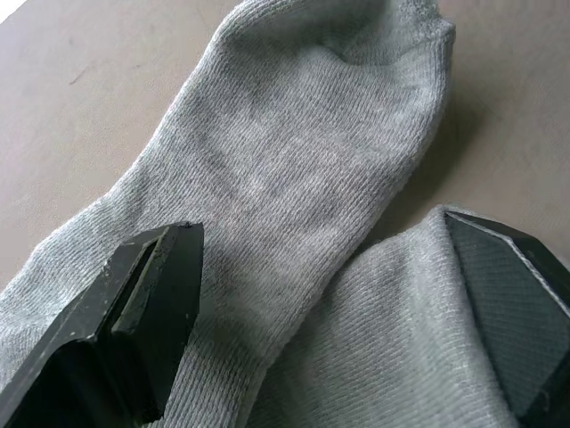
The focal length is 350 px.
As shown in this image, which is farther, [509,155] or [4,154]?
[4,154]

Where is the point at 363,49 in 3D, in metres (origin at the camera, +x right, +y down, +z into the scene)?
(0.025, -0.053, 0.113)

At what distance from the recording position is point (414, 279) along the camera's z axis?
91 millimetres

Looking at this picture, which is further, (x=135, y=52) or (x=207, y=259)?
(x=135, y=52)

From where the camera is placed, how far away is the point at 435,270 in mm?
88

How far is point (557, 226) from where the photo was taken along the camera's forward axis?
92mm

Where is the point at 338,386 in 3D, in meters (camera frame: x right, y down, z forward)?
(0.014, 0.045, 0.088)

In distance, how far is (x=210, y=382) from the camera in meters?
0.08

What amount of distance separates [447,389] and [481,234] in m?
0.04

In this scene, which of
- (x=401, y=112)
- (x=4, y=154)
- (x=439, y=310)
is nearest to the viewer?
(x=439, y=310)

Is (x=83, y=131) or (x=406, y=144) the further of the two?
(x=83, y=131)

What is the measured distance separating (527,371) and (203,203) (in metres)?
0.09

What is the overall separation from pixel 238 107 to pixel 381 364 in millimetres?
86

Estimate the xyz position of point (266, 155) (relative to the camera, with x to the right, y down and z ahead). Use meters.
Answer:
(-0.006, -0.019, 0.115)

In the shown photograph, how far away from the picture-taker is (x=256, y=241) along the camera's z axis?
0.10m

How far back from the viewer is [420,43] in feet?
0.34

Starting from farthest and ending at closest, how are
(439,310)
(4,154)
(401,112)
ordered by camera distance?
(4,154) > (401,112) > (439,310)

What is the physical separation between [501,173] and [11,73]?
189mm

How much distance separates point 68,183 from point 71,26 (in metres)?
0.07

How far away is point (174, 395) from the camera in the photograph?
0.262 feet

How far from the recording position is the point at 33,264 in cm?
11.3

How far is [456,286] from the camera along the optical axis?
0.08 meters

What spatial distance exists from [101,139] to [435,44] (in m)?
0.12
